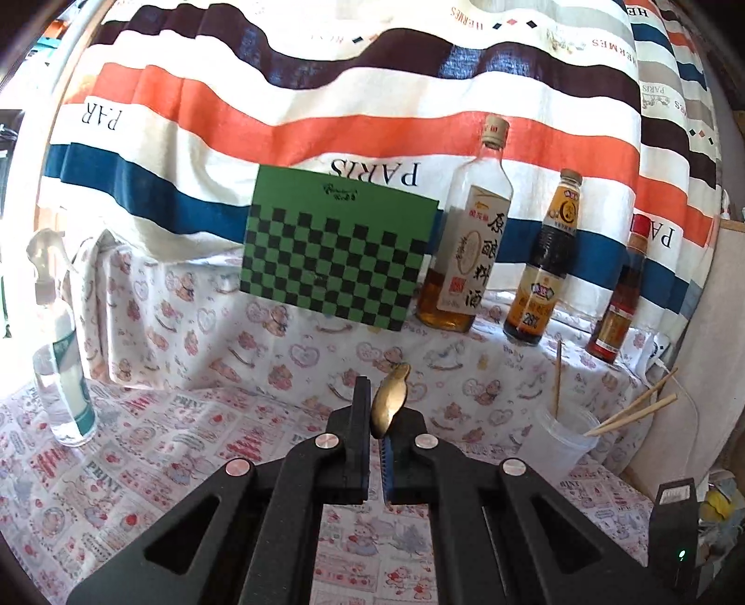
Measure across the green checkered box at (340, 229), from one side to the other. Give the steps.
Real size ≈ 13.2 cm
Edges: (320, 313), (353, 178)
Size in the image = √((353 − 320)² + (313 − 178)²) = 139 px
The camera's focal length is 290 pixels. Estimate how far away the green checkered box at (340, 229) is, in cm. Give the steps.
Distance = focal length × real size ÷ size in the image = 290 × 13.2 ÷ 139 = 27.5 cm
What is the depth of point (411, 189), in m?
0.343
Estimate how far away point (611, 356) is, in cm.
34.2
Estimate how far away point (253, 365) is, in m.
0.326
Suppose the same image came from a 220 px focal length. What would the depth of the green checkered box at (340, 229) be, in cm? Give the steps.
Distance = focal length × real size ÷ size in the image = 220 × 13.2 ÷ 139 = 20.9 cm
